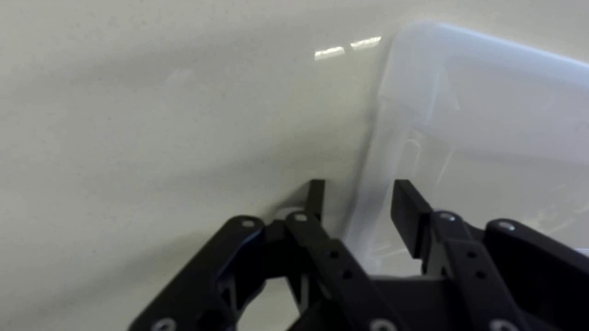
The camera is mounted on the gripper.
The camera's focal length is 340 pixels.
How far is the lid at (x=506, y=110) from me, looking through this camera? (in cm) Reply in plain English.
Its depth is about 18.5 centimeters.
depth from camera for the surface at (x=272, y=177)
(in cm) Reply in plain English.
Its depth is about 16.0 centimeters.
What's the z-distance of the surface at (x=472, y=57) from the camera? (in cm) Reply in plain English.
The depth is 16.7 centimeters.
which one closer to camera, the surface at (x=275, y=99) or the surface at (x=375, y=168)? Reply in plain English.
It looks like the surface at (x=275, y=99) is nearer.
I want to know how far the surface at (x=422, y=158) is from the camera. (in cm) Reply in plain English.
Its depth is about 18.1 centimeters.
